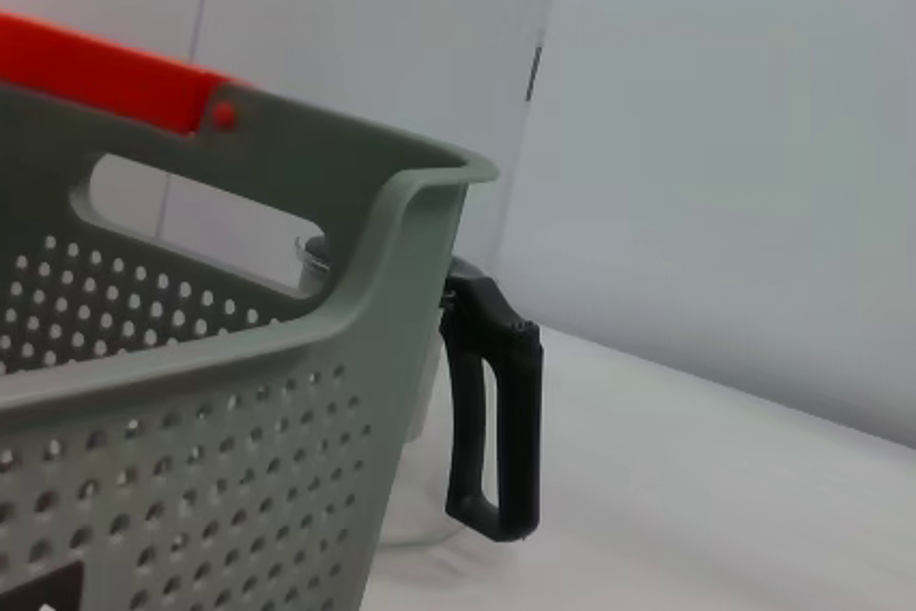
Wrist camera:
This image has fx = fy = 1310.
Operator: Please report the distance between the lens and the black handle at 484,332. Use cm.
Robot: approx. 54.4 centimeters
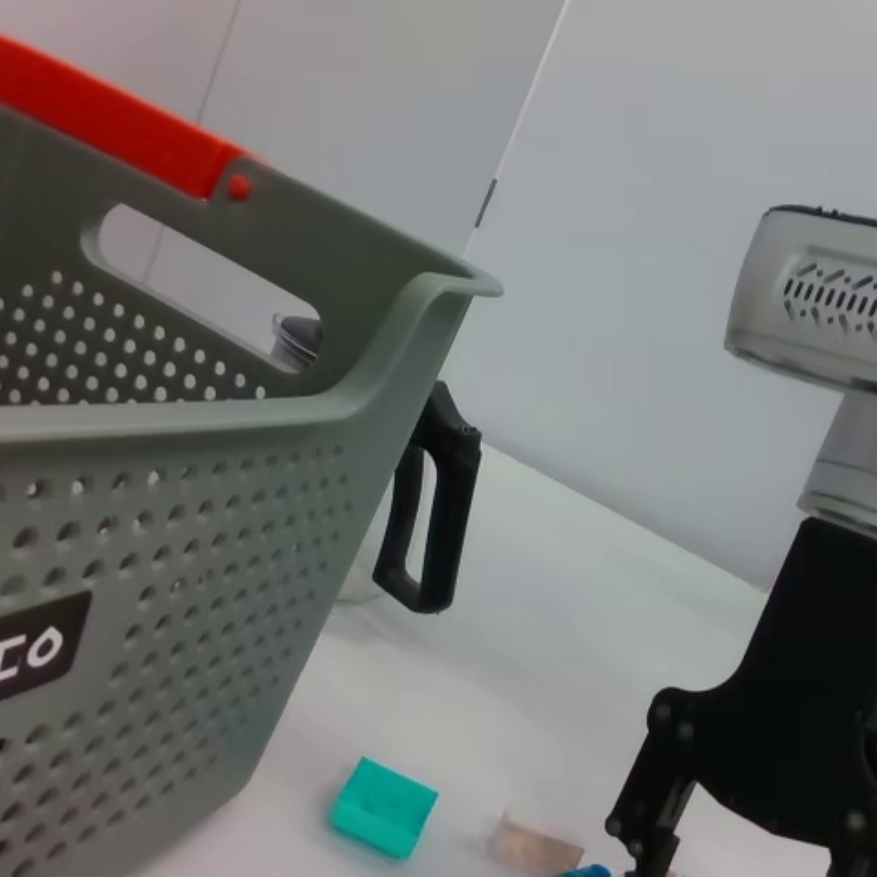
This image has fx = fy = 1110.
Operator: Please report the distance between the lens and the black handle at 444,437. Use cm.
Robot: approx. 50.7 centimeters
